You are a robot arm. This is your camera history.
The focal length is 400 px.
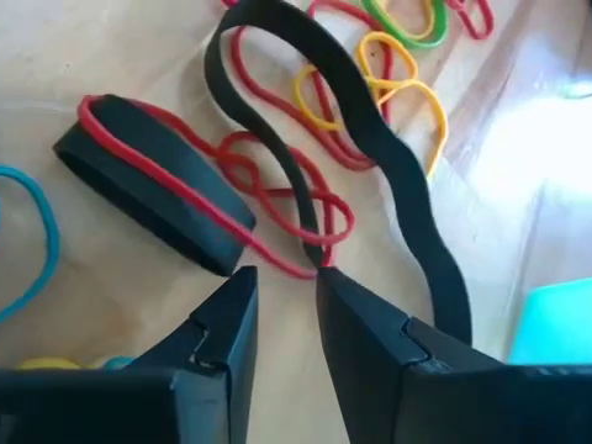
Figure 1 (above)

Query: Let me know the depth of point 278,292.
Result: 13.0 cm
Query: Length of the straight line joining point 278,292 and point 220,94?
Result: 6.6 cm
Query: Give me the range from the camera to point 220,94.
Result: 12.4 cm
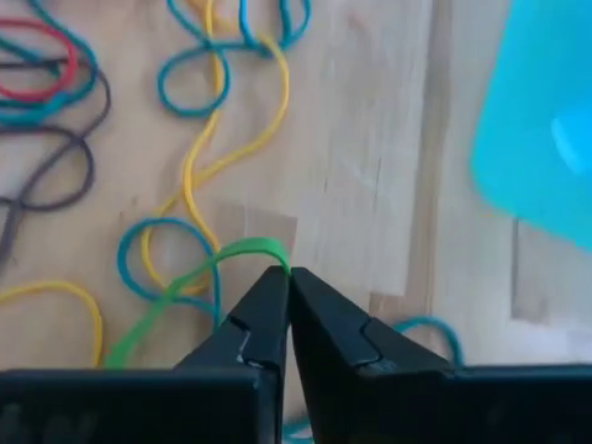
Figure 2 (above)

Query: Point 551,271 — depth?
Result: 16.6 cm
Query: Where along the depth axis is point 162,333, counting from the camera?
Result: 12.1 cm
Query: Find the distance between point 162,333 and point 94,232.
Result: 3.9 cm
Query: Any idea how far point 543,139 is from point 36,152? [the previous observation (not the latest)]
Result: 27.9 cm
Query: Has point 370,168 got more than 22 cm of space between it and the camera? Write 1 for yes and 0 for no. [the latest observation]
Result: 0
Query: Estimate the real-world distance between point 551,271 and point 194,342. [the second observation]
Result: 14.0 cm
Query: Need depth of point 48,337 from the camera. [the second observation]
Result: 11.2 cm
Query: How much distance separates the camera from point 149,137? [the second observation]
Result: 13.3 cm
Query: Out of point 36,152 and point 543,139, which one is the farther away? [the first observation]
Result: point 543,139
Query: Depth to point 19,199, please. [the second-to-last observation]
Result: 9.1 cm
